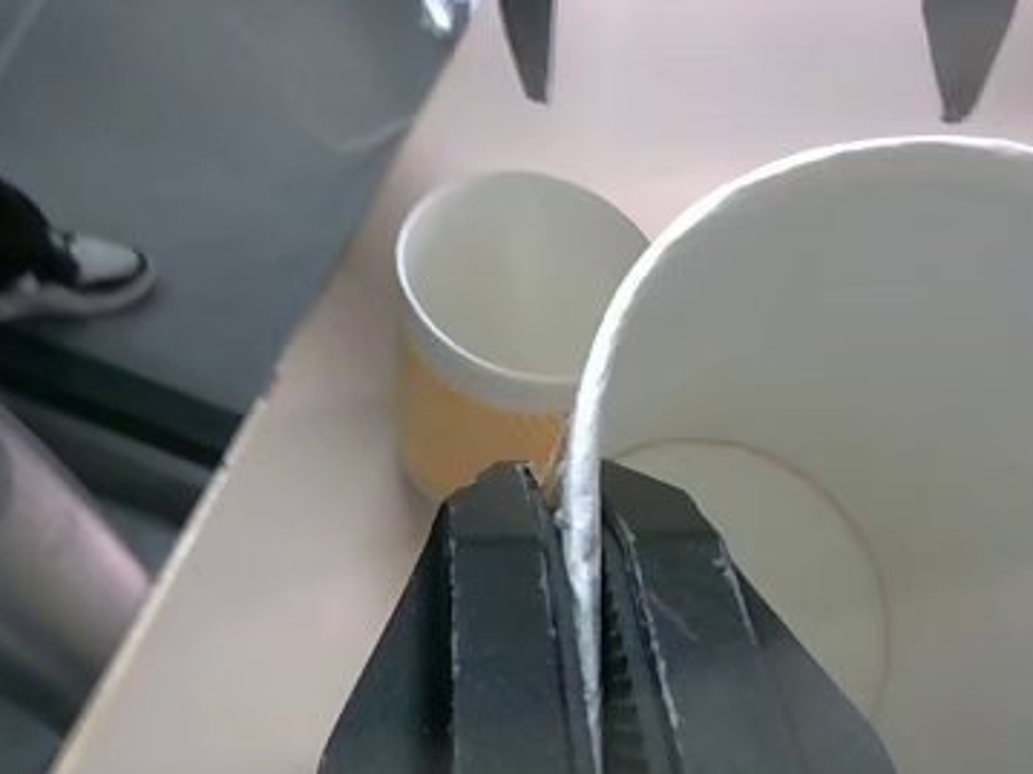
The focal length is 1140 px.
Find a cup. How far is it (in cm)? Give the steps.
Position in the image: (516, 260)
Endpoints: (418, 480), (548, 176)
Size in the image = sqrt((548 - 418)^2 + (480 - 176)^2) = 331 px
Physical size ≈ 9.7 cm
Depth = focal length * physical size / size in the image = 1140 * 9.7 / 331 = 33.4 cm
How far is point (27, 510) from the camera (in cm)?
45.4
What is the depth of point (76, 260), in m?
1.28
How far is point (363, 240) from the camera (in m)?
0.41
